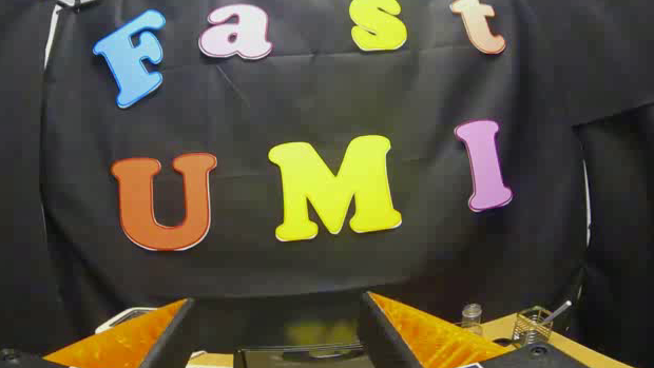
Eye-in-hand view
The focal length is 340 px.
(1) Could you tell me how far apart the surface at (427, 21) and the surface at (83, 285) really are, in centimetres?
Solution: 137.5 centimeters
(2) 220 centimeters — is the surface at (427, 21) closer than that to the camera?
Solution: yes
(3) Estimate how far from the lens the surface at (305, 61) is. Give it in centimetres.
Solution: 87.6 centimeters
